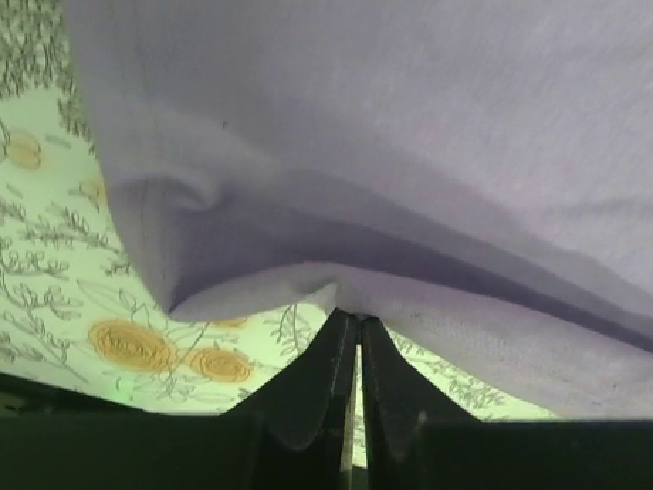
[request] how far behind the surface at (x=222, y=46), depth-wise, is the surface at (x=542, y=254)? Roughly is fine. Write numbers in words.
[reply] three centimetres
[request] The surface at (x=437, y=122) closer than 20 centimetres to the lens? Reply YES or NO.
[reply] YES
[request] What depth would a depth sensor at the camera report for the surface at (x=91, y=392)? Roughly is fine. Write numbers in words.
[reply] twenty-nine centimetres
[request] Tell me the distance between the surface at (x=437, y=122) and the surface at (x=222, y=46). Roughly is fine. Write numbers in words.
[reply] six centimetres
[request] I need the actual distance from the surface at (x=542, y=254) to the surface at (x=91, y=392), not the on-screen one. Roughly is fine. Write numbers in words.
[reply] twenty-three centimetres
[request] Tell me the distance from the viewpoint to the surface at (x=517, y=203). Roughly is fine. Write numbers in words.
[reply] seventeen centimetres
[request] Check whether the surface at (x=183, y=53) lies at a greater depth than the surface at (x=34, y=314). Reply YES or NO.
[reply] NO
